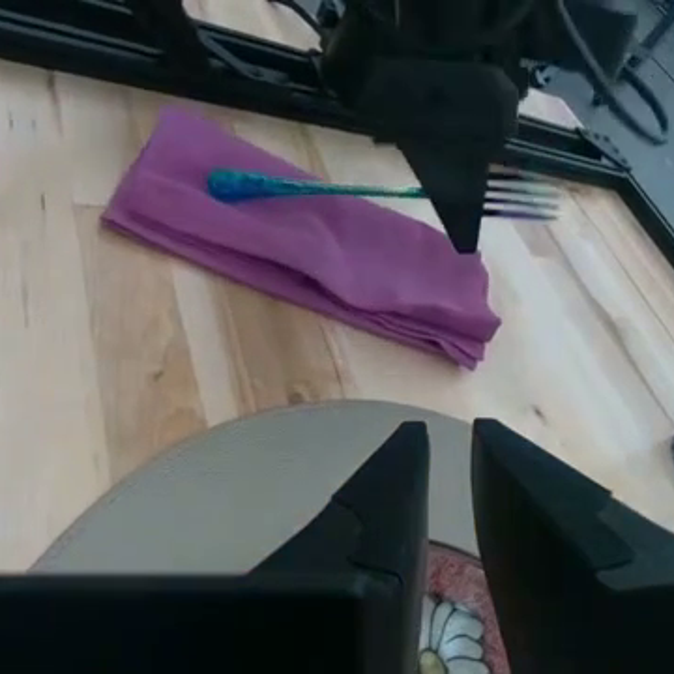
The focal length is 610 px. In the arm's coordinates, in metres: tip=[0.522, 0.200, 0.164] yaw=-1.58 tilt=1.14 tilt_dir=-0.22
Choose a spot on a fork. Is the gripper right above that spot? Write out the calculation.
Fork: pixel (349, 188)
Spot straight below the gripper: (220, 669)
Gap right in the image ≈ 0.029 m
Gap up in the image ≈ 0.313 m
Image right, in the arm's axes = (cos(yaw), sin(yaw)) = (cos(-1.58), sin(-1.58)) = (-0.009, -1.000)
Image up, in the arm's axes = (-sin(yaw), cos(yaw)) = (1.000, -0.009)
Move = gap right · image right + gap up · image up = 0.029 · (-0.009, -1.000) + 0.313 · (1.000, -0.009) = (0.313, -0.032) m
New position = tip + move = (0.522, 0.200) + (0.313, -0.032) = (0.835, 0.168) m
Distance to move = √(0.313² + (-0.032)²) = 0.315 m
Lined up (within 0.02 m)? 0.315 ≥ 0.02, so no
